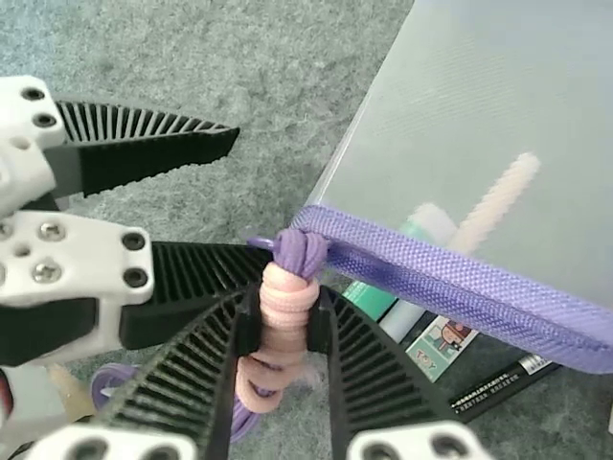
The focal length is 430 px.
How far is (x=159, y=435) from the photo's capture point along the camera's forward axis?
73 mm

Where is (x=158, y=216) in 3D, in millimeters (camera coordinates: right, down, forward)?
(-89, -8, 245)

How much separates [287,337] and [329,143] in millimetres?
139

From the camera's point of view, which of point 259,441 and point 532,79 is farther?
point 532,79

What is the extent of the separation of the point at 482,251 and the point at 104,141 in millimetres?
161

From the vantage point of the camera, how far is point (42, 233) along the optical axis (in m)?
0.105

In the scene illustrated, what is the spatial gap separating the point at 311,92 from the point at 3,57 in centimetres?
25.0

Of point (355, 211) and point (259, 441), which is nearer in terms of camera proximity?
point (259, 441)

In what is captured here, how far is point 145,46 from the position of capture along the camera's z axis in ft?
0.967

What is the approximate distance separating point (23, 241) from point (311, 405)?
0.449 feet

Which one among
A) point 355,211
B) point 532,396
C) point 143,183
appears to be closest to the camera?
point 532,396

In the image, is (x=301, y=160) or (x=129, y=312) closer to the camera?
(x=129, y=312)

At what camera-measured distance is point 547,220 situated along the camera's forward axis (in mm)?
199

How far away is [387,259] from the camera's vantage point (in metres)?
0.141

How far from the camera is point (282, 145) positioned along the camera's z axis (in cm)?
24.3

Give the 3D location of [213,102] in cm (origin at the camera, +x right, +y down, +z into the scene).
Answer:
(-6.3, -7.9, 26.5)

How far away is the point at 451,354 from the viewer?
0.590 feet

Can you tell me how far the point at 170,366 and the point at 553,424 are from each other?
0.155 m

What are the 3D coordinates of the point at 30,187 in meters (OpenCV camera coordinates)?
(-0.071, -0.011, 0.107)

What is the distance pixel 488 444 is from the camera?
0.569 ft

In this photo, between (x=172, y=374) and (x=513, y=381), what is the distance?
14.1 cm

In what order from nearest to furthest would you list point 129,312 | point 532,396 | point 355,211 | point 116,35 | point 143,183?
point 129,312, point 532,396, point 355,211, point 143,183, point 116,35

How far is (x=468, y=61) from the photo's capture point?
0.237 metres
